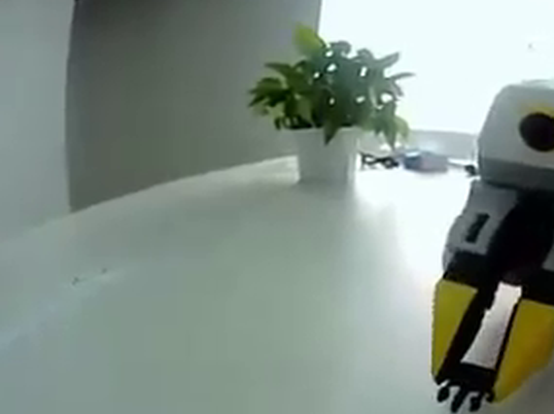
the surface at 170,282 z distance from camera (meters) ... 0.39
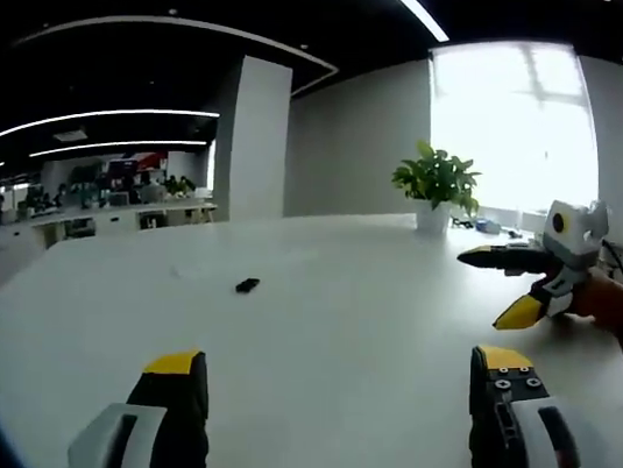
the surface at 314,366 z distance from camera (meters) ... 0.18
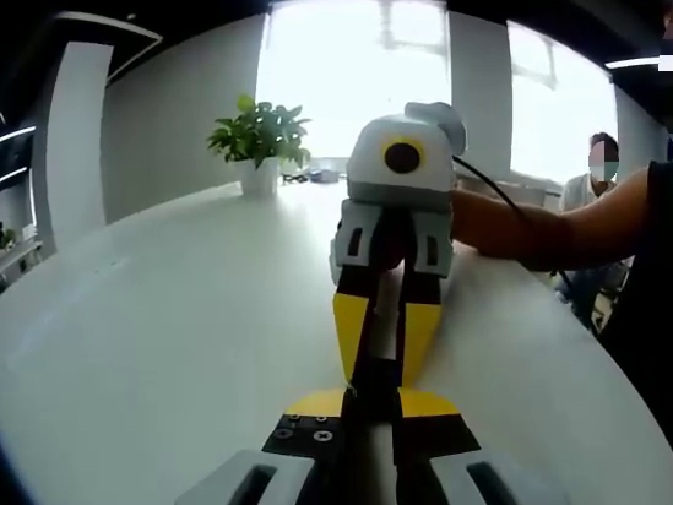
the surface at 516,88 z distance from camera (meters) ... 1.66
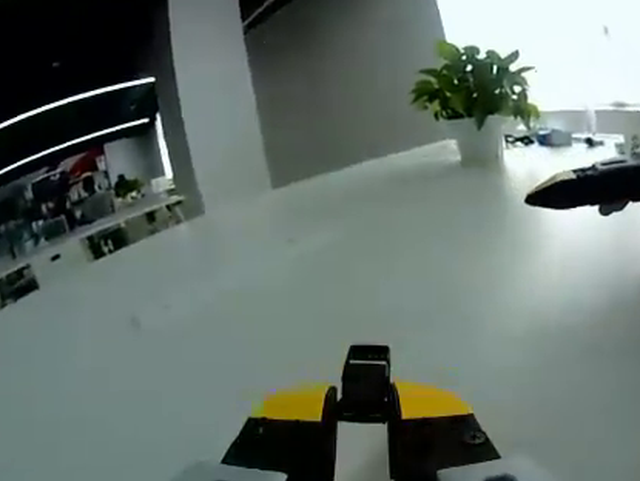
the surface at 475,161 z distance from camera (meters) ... 0.82
